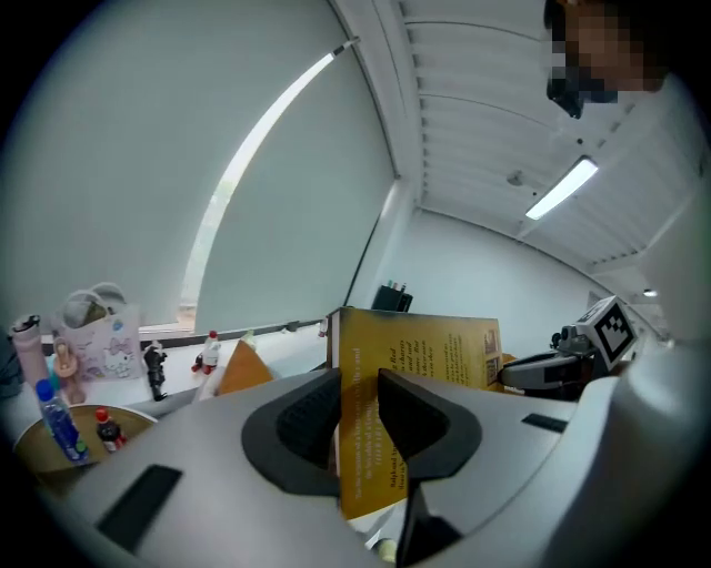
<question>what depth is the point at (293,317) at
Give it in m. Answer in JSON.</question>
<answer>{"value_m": 1.31}</answer>
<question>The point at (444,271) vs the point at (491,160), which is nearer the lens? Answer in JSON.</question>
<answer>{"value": "point at (491,160)"}</answer>
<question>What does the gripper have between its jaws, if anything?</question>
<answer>A yellow book</answer>
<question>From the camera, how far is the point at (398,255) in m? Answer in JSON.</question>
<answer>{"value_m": 2.93}</answer>
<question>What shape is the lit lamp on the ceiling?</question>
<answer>It is a long, narrow rectangle.</answer>
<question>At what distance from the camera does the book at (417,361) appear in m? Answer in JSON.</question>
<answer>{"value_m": 0.11}</answer>
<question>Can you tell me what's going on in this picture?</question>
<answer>A fisheye view shows a black gripper at a yellow book in a white room with large window blinds, with bottles, a bag and other items off to the left and another gripper-like device with a black-and-white marker on the right.</answer>
